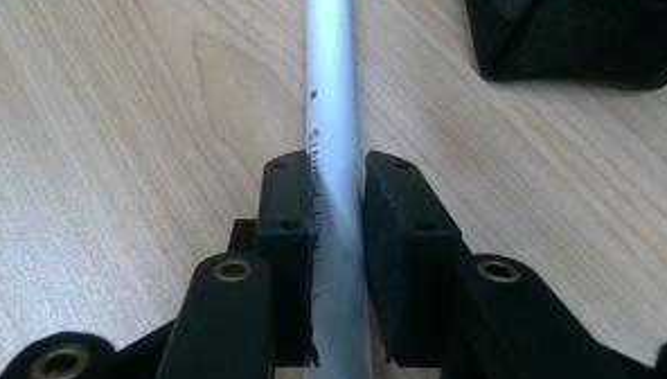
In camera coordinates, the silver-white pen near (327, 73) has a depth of 11 centimetres.
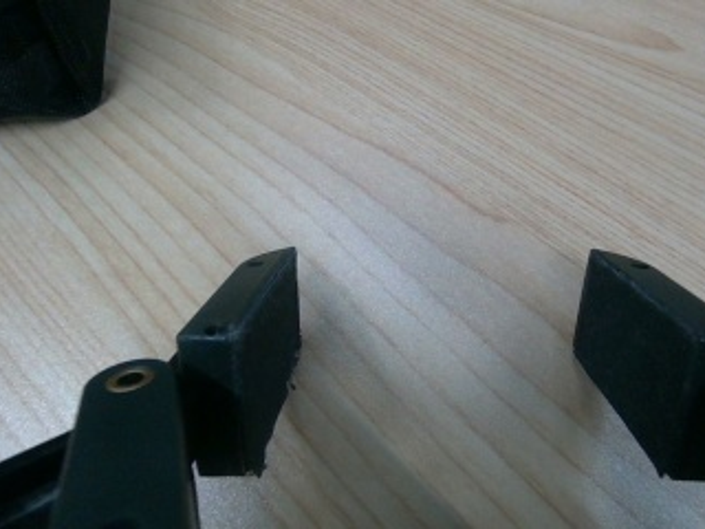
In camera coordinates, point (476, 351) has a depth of 10 centimetres.
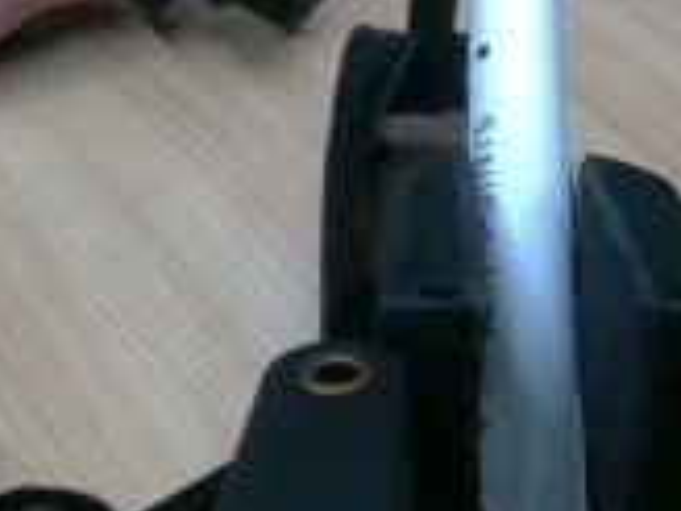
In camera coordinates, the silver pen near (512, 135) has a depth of 11 centimetres.
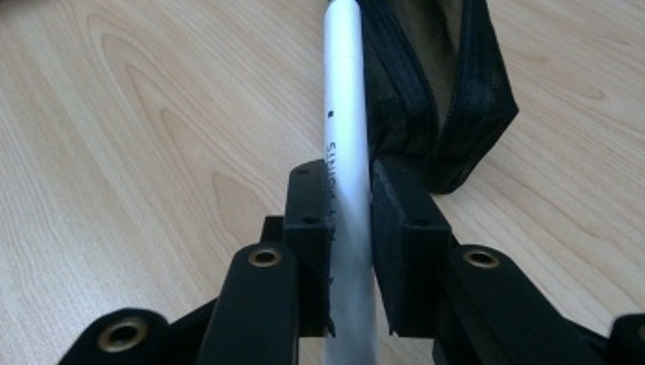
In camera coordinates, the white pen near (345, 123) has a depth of 12 centimetres.
